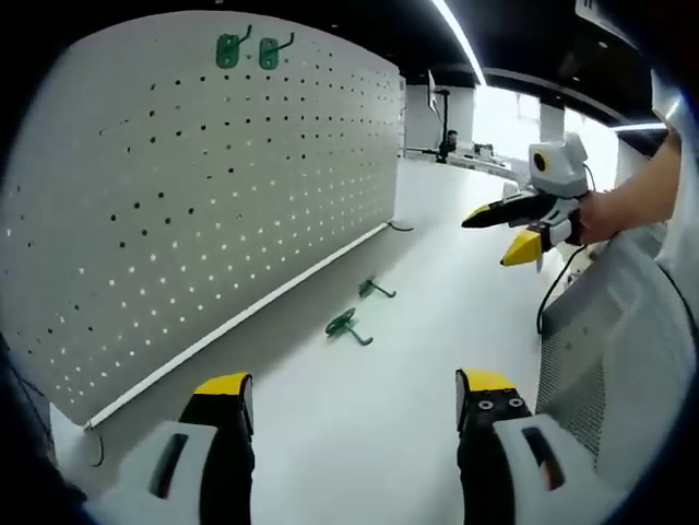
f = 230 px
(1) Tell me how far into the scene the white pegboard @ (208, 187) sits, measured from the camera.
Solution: around 18.4 centimeters
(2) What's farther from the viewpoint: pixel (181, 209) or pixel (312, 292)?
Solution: pixel (312, 292)
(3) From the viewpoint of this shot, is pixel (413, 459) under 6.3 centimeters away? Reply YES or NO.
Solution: NO
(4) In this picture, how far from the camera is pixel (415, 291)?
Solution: around 32.2 centimeters
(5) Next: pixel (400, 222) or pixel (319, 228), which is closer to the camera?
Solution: pixel (319, 228)
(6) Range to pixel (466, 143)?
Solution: around 317.6 centimeters
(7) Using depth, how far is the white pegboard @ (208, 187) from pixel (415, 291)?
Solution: around 29.2 centimeters
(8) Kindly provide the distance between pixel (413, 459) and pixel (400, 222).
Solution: around 48.9 centimeters
